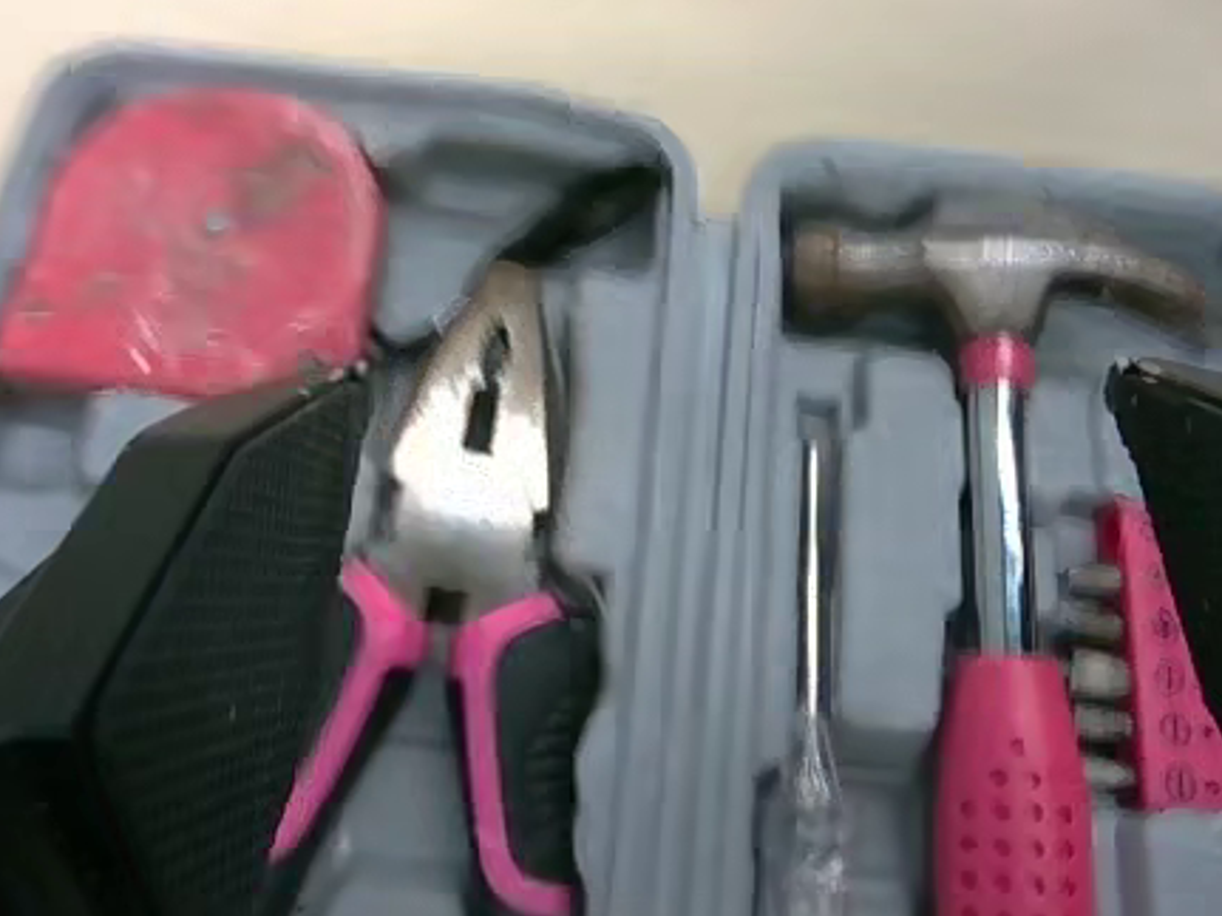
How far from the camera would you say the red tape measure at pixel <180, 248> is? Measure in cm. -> 18.9 centimeters
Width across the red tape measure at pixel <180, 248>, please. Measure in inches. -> 2.4 inches
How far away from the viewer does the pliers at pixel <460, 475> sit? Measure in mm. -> 176 millimeters
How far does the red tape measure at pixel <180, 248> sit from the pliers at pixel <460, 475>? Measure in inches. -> 2.5 inches
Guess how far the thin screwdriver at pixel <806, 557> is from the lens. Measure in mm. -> 176 millimeters
